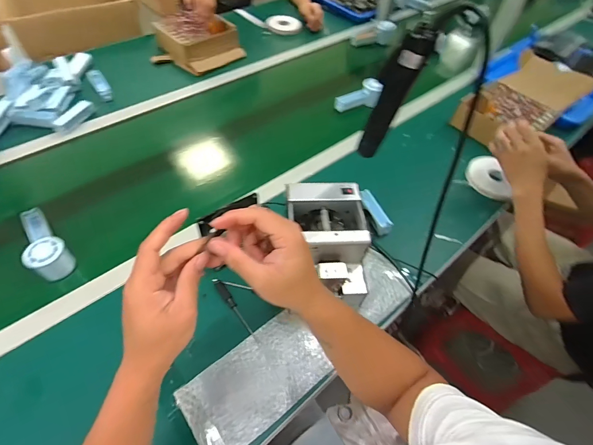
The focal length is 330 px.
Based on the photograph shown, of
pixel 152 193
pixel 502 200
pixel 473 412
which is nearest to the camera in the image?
pixel 473 412

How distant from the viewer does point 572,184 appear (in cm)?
78.8

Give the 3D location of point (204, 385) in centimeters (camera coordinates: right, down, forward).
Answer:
(-13.9, 24.6, 50.5)

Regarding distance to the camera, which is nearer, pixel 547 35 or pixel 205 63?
pixel 205 63

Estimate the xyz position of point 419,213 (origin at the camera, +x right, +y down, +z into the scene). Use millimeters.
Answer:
(342, -25, 929)

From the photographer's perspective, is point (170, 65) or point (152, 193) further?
point (170, 65)

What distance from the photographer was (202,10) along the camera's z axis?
101.9 cm

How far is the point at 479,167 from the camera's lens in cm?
84.8

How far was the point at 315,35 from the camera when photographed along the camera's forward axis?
4.128 ft

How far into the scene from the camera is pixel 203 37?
100.1 centimetres

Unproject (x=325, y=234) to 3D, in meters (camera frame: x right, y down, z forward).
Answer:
(0.045, 0.019, 0.517)

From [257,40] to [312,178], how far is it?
0.54 metres

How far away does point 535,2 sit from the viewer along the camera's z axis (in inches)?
69.17

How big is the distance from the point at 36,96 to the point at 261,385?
90.2cm

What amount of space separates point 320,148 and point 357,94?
23.4cm

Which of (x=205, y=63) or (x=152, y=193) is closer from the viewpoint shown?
(x=152, y=193)

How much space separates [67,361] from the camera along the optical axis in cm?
49.9

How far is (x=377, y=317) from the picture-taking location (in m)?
0.59

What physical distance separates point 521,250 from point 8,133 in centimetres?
120.2

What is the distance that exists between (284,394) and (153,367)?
0.878ft

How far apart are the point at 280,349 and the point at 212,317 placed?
0.424 feet

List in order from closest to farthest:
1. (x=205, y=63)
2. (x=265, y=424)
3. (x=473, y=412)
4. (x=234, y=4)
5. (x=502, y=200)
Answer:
(x=473, y=412), (x=265, y=424), (x=502, y=200), (x=205, y=63), (x=234, y=4)

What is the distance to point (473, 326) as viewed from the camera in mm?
1227
